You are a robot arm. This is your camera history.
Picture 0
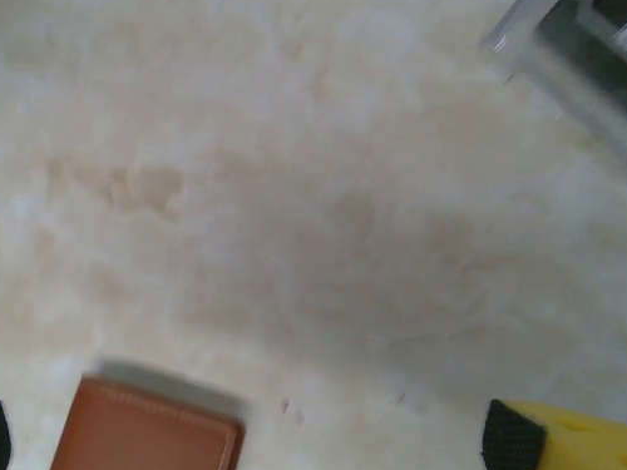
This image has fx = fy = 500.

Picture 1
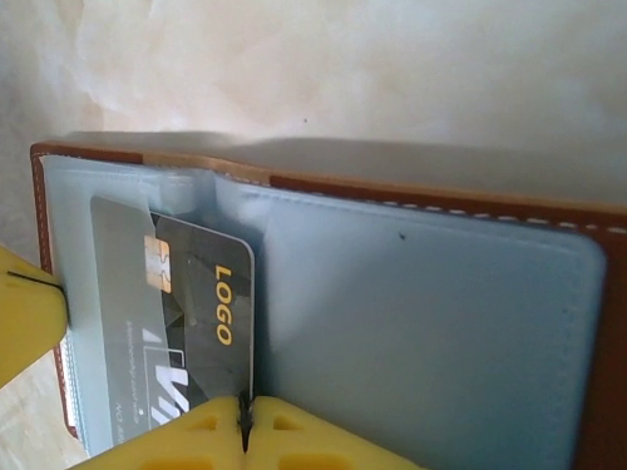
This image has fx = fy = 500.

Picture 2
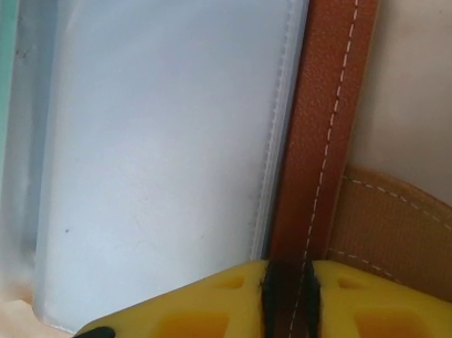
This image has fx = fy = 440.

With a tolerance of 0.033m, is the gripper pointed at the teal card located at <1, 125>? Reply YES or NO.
NO
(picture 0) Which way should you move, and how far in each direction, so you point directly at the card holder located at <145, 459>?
left by 0.042m, down by 0.099m
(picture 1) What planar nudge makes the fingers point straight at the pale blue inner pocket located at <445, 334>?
right by 0.027m, up by 0.030m
